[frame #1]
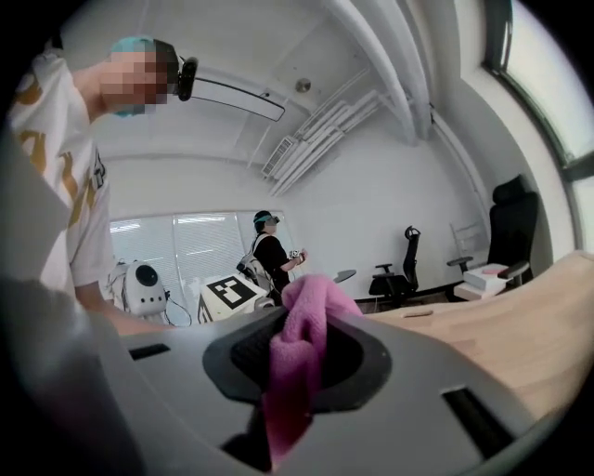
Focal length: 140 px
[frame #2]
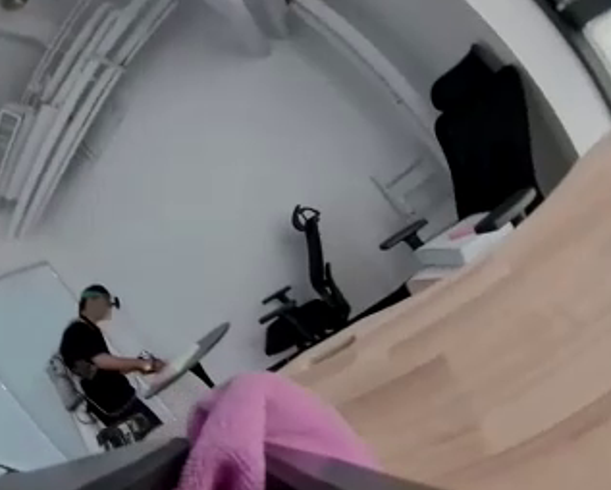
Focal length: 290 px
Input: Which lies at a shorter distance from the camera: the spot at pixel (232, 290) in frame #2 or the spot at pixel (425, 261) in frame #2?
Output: spot at pixel (425, 261) in frame #2
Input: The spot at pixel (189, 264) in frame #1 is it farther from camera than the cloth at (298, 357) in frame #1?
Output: Yes
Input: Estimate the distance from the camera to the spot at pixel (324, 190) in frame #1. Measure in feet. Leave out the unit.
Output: 8.2
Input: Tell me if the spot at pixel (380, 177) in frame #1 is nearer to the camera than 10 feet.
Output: Yes
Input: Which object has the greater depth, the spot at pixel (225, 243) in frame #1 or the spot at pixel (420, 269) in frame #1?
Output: spot at pixel (225, 243) in frame #1
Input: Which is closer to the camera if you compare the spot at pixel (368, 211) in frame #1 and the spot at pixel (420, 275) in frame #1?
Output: spot at pixel (420, 275) in frame #1
